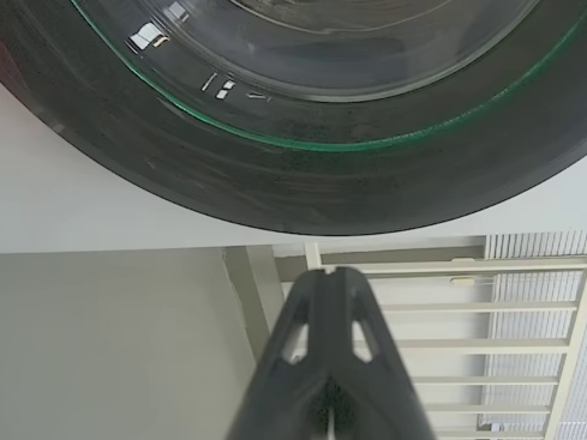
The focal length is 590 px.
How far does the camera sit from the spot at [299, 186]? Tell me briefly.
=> The camera depth at the spot at [299, 186] is 436 millimetres.
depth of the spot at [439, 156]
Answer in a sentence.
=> The spot at [439, 156] lies at roughly 419 millimetres from the camera.
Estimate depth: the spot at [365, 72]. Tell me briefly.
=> The depth of the spot at [365, 72] is 430 millimetres.
